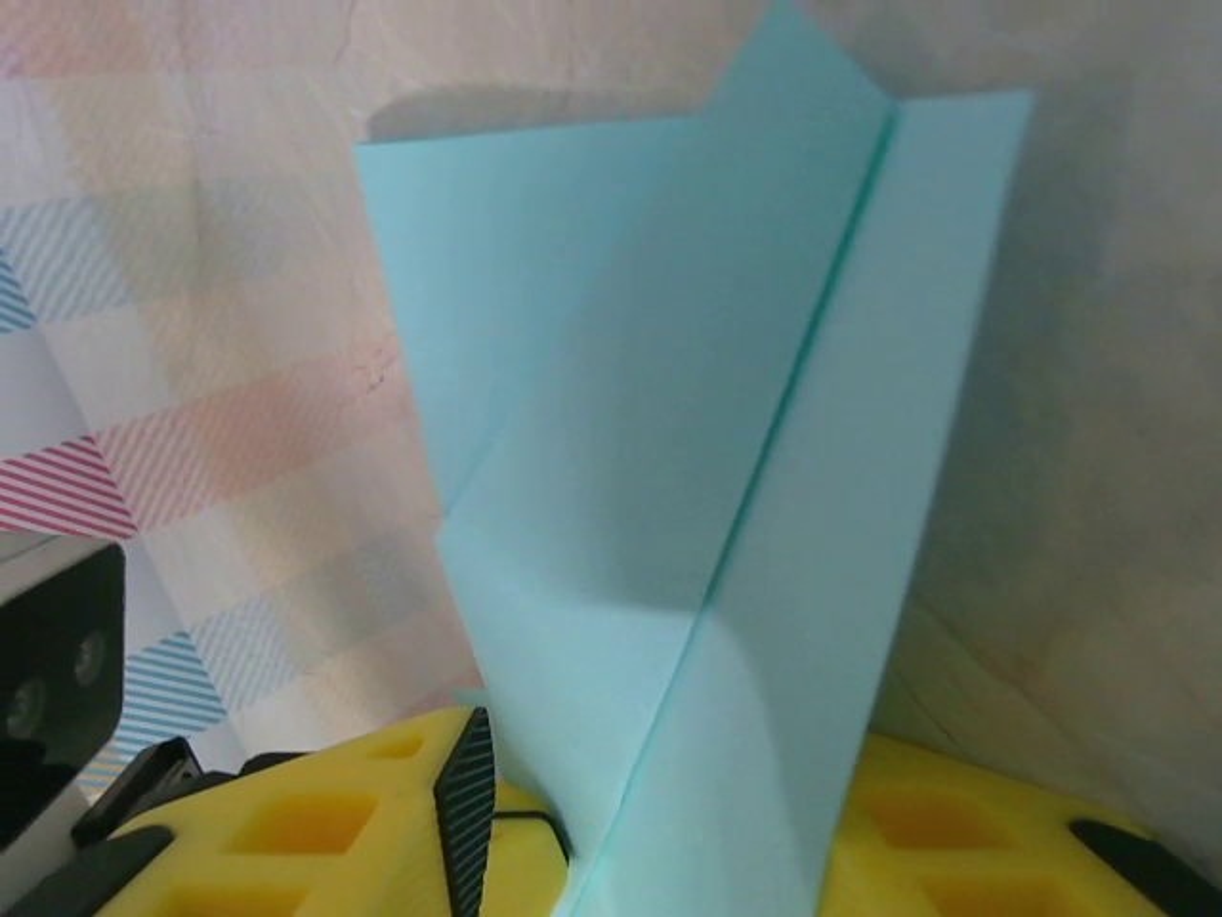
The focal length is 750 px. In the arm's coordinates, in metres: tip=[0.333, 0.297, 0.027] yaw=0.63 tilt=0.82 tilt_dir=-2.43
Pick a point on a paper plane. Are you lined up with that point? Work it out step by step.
Paper plane: pixel (764, 480)
Going straight down, the gripper lands at: (681, 691)
Offset right in the image ≈ 0.010 m
Offset up in the image ≈ 0.037 m
Image right, in the arm's axes = (cos(yaw), sin(yaw)) = (cos(0.63), sin(0.63)) = (0.808, 0.589)
Image up, in the arm's axes = (-sin(yaw), cos(yaw)) = (-0.589, 0.808)
Move = offset right × image right + offset up × image up = 0.010 × (0.808, 0.589) + 0.037 × (-0.589, 0.808) = (-0.014, 0.036) m
New position = tip + move = (0.333, 0.297) + (-0.014, 0.036) = (0.319, 0.333) m
Distance to move = √((-0.014)² + 0.036²) = 0.039 m
Lined up (within 0.02 m)? 0.039 ≥ 0.02, so no
